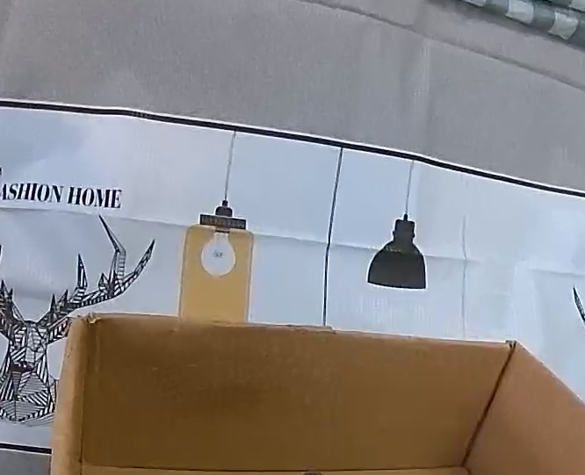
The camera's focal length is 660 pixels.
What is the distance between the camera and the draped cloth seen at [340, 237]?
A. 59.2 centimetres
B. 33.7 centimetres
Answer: A
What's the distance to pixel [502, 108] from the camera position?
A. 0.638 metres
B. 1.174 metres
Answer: A
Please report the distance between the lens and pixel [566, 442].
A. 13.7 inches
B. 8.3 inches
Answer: A
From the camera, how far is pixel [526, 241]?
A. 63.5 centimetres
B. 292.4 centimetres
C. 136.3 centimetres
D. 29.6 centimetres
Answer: A
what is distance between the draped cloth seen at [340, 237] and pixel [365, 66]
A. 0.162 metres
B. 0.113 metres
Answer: A
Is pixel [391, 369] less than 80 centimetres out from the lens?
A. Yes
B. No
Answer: A
